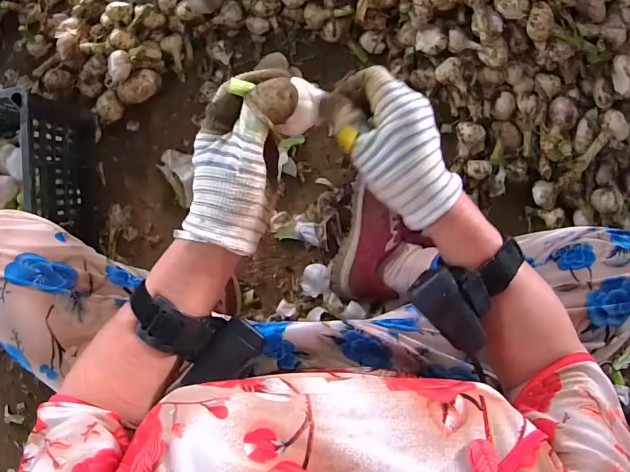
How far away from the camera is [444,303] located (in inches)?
11.41

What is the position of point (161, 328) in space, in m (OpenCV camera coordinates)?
(-0.108, 0.068, 0.280)

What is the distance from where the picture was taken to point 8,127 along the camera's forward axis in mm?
572

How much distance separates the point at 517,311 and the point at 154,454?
269 millimetres

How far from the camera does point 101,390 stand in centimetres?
26.7

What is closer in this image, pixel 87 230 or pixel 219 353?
pixel 219 353

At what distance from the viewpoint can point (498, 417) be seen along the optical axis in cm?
23.0

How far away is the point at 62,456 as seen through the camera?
0.675ft

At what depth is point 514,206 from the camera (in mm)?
675

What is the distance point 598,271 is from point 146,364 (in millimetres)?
431

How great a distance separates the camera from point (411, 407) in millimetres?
237

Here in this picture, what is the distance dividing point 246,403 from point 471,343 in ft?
0.582

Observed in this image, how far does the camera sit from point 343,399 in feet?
0.788

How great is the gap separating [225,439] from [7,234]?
0.271 m

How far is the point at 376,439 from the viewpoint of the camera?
21.6cm

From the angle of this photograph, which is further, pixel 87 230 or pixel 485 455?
pixel 87 230

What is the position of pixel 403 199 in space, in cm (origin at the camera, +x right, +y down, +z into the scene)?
(6.5, -2.5, 30.0)

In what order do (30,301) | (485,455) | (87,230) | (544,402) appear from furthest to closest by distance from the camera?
1. (87,230)
2. (30,301)
3. (544,402)
4. (485,455)

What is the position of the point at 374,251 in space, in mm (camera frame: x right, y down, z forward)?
(86, 23, 595)

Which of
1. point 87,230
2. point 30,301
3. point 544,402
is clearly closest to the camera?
point 544,402

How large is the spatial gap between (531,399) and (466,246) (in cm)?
13.4

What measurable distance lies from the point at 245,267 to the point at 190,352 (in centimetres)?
37.9
